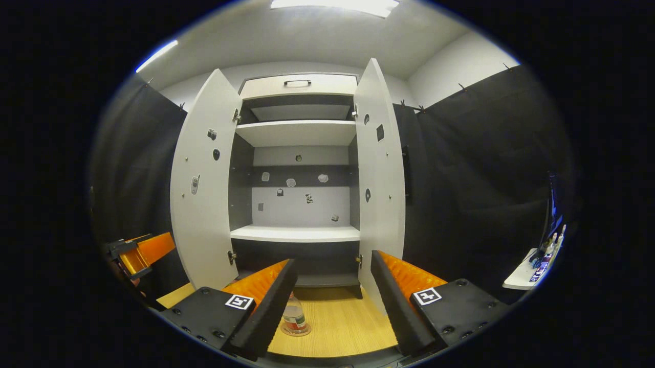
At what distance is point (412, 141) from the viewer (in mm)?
1057

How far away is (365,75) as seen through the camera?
15.78 inches

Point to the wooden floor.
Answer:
(332, 327)

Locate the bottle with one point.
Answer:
[293,319]

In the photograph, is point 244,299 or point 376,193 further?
point 376,193

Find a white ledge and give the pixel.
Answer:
[527,273]

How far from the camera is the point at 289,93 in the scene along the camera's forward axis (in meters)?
0.53

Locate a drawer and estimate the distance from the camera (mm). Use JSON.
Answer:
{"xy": [298, 86], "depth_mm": 541}

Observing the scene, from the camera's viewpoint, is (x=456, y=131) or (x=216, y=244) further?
(x=456, y=131)

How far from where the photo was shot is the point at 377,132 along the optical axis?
14.73 inches

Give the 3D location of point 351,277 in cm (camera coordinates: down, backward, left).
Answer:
(41.2, -56.4, -9.2)

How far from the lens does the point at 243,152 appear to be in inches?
24.60

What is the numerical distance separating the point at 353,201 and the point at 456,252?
0.89m

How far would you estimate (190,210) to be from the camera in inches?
11.30

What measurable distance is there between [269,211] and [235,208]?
0.688ft

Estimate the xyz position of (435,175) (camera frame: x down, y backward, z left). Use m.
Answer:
(-0.102, -1.004, -0.778)

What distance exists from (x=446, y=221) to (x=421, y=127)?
34.03 inches

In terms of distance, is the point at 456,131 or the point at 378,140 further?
the point at 456,131

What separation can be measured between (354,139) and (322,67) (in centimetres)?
187.5

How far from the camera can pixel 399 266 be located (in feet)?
0.36

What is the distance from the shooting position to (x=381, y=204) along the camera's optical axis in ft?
1.20
